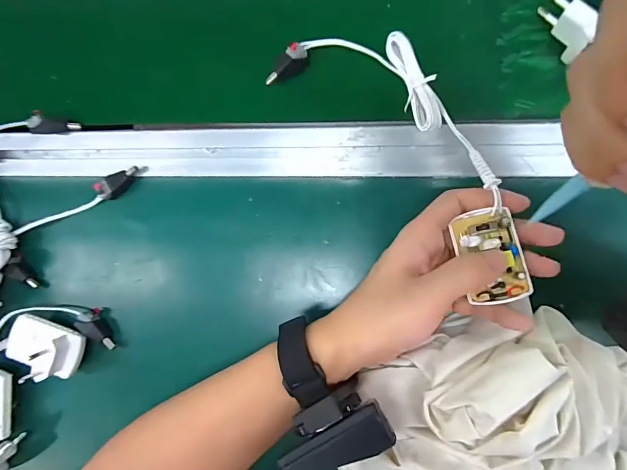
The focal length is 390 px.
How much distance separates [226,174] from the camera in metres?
0.324

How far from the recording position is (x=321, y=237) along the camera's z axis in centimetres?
31.2

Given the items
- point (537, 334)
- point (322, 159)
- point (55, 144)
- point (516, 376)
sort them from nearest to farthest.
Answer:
1. point (516, 376)
2. point (537, 334)
3. point (322, 159)
4. point (55, 144)

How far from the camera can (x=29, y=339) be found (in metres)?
0.317

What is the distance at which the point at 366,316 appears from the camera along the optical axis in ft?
0.771

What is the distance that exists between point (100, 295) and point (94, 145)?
0.136m

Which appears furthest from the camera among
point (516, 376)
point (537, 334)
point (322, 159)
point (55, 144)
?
point (55, 144)

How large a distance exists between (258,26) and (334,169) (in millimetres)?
446

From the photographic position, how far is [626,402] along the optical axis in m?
0.256

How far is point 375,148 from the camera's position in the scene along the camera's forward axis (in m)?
0.310

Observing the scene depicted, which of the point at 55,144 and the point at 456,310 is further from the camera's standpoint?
the point at 55,144

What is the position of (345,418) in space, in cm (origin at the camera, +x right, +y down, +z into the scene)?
(2.0, 11.2, 23.5)

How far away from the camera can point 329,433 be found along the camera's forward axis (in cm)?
23.4

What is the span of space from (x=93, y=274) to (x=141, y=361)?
0.287 ft

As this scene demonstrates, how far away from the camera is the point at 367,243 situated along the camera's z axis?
1.015 ft

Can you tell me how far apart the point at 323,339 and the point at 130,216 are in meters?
0.210

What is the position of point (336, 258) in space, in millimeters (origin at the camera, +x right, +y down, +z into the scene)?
(19, 19, 311)

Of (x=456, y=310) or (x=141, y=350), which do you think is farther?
(x=141, y=350)

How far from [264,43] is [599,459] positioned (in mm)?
666

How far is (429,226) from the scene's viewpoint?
0.814 ft

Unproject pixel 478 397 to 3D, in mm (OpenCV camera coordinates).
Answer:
(98, 96, 229)

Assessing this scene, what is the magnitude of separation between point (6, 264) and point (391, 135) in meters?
0.348

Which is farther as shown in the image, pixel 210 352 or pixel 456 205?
pixel 210 352
